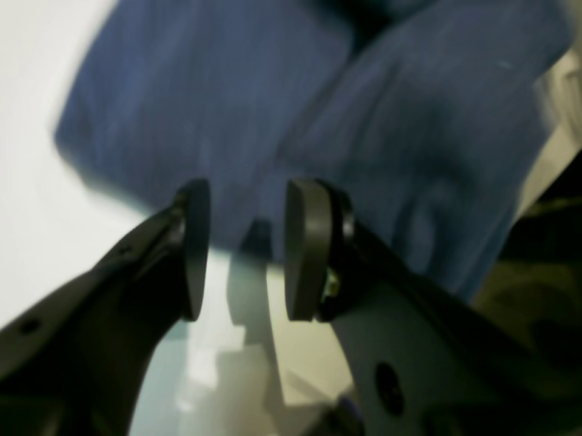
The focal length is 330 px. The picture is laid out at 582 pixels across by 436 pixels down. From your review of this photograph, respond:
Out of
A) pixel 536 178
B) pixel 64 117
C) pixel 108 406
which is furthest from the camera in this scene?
pixel 536 178

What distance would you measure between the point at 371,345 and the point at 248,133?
4.22 inches

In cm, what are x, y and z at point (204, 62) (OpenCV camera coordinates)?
(-4.0, -7.2, 15.0)

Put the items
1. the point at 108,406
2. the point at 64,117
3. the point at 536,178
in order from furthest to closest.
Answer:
the point at 536,178, the point at 64,117, the point at 108,406

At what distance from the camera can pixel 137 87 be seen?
13.9cm

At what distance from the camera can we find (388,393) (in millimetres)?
74

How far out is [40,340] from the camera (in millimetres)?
49

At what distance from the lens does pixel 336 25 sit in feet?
0.550

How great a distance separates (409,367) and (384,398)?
14 millimetres

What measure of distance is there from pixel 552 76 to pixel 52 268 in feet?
1.041

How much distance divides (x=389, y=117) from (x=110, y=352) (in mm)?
154

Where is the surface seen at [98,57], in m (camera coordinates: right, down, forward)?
(-0.081, -0.067, 0.131)

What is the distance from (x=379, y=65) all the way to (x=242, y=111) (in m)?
0.074

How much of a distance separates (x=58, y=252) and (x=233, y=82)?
0.107 meters

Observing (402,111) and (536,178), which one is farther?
(536,178)

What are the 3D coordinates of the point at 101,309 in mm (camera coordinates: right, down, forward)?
(-36, 18, 60)

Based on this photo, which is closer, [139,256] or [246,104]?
[139,256]

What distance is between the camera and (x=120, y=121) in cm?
13.5

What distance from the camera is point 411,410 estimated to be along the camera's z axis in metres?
0.066

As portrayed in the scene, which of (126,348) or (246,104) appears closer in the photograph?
(126,348)

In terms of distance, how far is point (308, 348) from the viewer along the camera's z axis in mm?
167

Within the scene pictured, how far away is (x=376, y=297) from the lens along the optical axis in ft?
0.248

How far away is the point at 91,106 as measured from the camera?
130 millimetres
